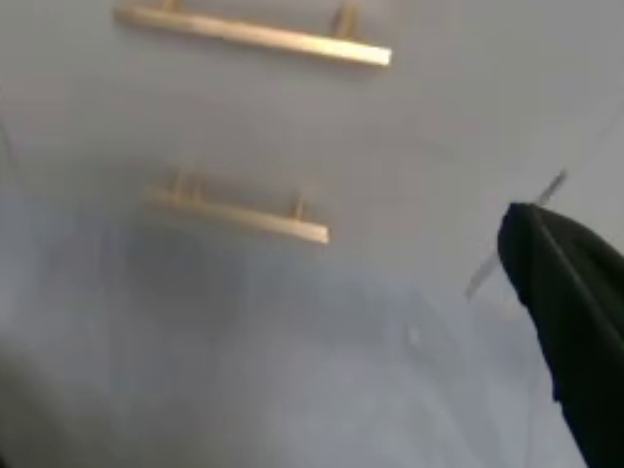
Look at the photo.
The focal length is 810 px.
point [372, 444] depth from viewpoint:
75 cm
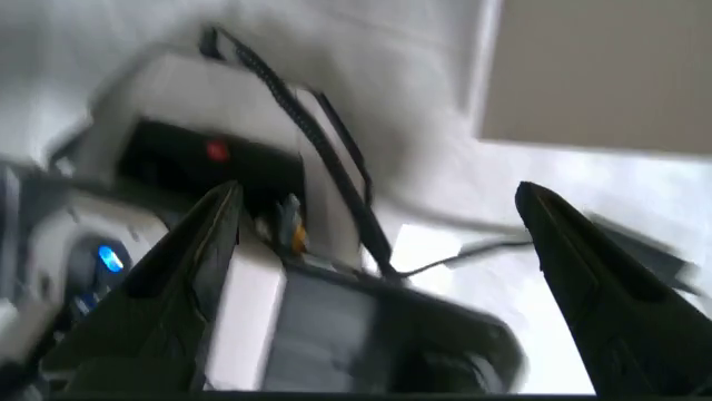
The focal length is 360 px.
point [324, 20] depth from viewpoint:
71 cm
